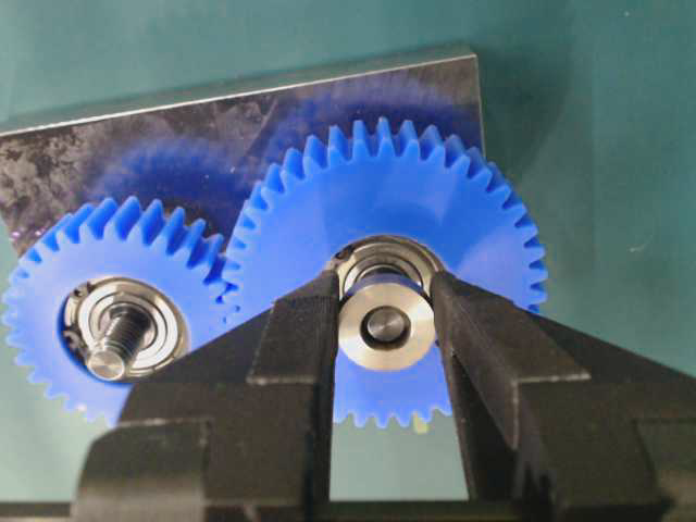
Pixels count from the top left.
1. From the camera, how far is the surface at (266, 356)? (Unit: cm) Use a full sentence.
The range from the camera to the surface at (266, 356) is 10.5 cm.
2. How far away from the viewer does the surface at (629, 282) sit? (Unit: cm) Use a full sentence.
Measured from the camera, the surface at (629, 282) is 25.3 cm away.
3. Give the depth of the surface at (546, 109) relative to the camera. (Unit: cm) Use a full sentence.
The picture puts the surface at (546, 109) at a depth of 22.7 cm.
4. Quick sanity check: the surface at (609, 127) more than 11 cm out from the camera? True or false?
true
